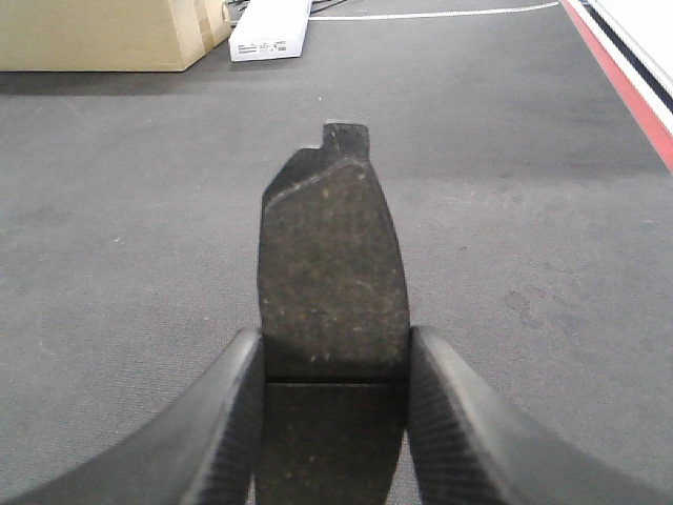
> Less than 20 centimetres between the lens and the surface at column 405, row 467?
no
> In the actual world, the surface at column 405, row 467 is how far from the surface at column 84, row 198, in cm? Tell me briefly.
It's about 52.1 centimetres.
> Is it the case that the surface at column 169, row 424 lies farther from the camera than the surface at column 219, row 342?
no
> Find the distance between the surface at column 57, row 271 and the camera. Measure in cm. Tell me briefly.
Around 54.1 centimetres.
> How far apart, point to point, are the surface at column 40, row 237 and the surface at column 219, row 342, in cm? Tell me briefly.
approx 29.7 centimetres
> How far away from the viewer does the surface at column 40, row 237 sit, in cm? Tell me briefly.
Roughly 59.6 centimetres.
